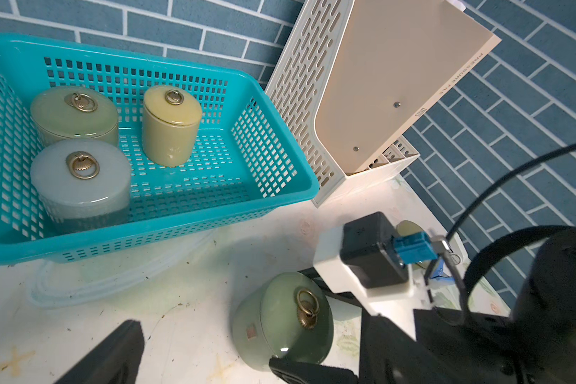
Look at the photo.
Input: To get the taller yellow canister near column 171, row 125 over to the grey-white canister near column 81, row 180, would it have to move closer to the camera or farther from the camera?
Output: closer
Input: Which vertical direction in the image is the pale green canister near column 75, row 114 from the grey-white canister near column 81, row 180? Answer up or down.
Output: up
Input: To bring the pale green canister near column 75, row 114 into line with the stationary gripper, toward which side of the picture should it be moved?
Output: right
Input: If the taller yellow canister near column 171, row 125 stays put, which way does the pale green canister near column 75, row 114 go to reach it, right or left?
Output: right
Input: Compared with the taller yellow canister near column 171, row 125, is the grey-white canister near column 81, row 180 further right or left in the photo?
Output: left
